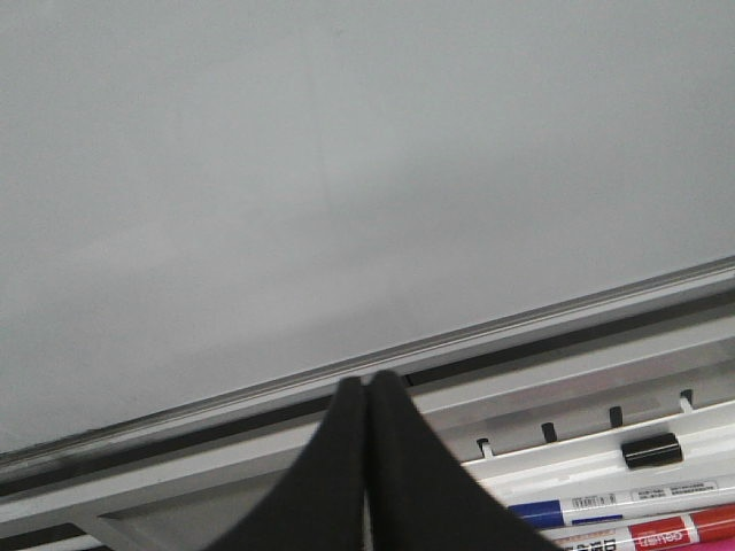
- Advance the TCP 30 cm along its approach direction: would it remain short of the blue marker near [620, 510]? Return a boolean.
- False
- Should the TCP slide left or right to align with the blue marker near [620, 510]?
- Going by the photo, right.
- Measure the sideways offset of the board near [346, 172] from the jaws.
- 0.9 cm left to line up with the board near [346, 172].
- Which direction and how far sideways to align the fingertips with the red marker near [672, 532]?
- 15.8 cm right, roughly.
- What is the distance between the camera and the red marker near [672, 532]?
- About 29.6 cm.
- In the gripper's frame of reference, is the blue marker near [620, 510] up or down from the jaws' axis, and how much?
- 16.6 cm down in the tool frame.
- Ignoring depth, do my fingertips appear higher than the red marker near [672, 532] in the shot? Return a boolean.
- True.
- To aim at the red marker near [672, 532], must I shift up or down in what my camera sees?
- Direction: down.
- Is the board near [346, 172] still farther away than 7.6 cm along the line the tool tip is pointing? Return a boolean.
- True
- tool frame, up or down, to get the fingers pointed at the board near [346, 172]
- For pointing at the board near [346, 172], the required vertical shift in the end effector's frame is up.
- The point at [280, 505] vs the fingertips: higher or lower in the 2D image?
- In the 2D image, the point at [280, 505] appears lower than the fingertips.
